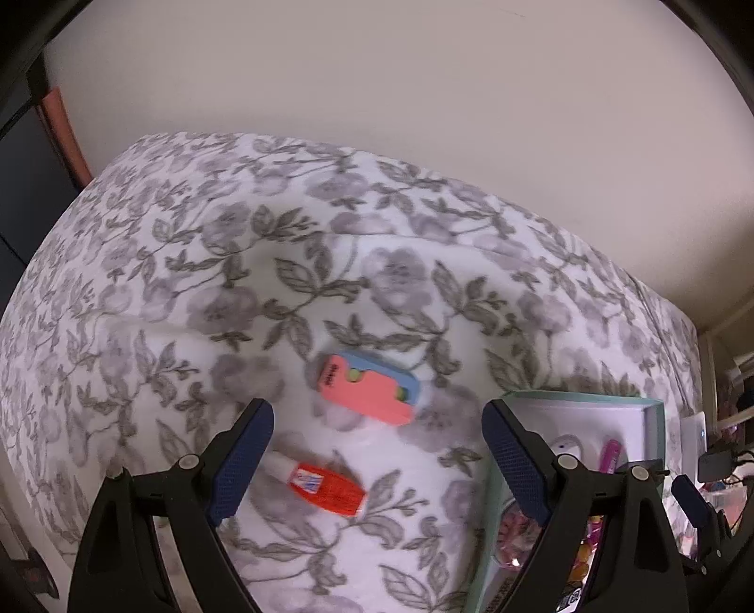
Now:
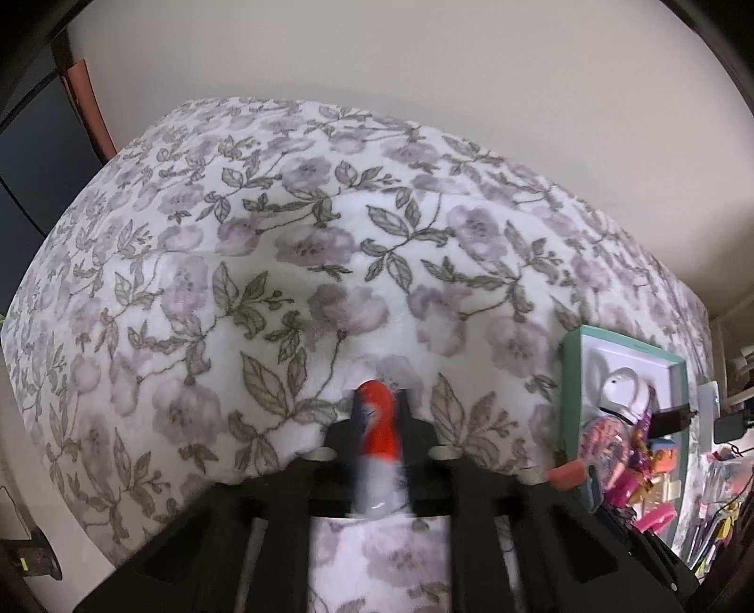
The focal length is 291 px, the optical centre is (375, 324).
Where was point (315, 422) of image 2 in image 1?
hidden
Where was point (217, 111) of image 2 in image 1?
[164, 150]
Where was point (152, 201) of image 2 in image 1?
[98, 255]
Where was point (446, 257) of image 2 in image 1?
[354, 315]
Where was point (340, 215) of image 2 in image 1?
[248, 272]
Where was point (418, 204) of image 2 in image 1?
[330, 251]
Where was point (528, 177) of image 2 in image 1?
[474, 199]
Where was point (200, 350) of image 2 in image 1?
[127, 414]
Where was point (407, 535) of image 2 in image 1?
[309, 597]
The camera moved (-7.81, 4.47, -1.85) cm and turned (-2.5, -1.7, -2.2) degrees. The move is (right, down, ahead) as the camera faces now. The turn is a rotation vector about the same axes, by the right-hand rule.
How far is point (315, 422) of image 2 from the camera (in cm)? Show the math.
Same point in image 1: hidden, so can't triangulate
Estimated depth ≈ 20.2 cm
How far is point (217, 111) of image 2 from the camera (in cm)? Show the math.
Same point in image 1: (164, 150)
Lens distortion: too large to triangulate
Estimated depth ≈ 38.7 cm
